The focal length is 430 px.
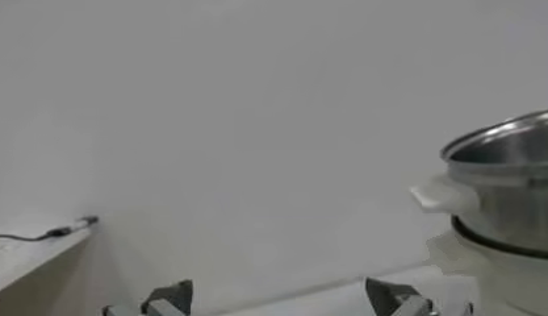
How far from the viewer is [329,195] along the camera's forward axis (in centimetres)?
70.6

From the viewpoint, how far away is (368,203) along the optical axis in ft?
2.310

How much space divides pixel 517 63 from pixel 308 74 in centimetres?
31.6

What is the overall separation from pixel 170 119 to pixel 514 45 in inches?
21.47

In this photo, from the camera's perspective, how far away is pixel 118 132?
716 mm

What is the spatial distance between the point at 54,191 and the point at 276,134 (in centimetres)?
39.7

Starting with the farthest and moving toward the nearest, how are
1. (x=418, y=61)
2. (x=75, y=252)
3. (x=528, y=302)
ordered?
(x=75, y=252), (x=418, y=61), (x=528, y=302)

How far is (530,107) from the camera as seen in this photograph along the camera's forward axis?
2.238ft

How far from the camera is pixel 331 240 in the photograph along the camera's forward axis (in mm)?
712

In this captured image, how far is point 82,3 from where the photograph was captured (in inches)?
27.63

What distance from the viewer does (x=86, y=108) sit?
71.5 centimetres

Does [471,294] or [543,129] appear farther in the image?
[471,294]

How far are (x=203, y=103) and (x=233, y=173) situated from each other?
123 mm

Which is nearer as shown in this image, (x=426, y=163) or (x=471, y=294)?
(x=471, y=294)

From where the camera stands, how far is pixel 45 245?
2.041ft

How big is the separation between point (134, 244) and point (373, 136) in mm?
440

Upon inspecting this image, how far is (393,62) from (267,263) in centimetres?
38.1

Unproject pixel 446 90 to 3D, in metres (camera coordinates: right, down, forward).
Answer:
(0.266, -0.104, 0.684)

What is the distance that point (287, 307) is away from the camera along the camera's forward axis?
0.679m

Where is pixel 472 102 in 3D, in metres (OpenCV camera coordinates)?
(0.306, -0.085, 0.684)

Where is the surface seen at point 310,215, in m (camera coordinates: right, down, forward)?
(0.060, 0.095, 0.710)

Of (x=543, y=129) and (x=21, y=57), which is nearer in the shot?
(x=543, y=129)

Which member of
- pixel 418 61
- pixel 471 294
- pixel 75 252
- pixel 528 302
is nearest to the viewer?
pixel 528 302
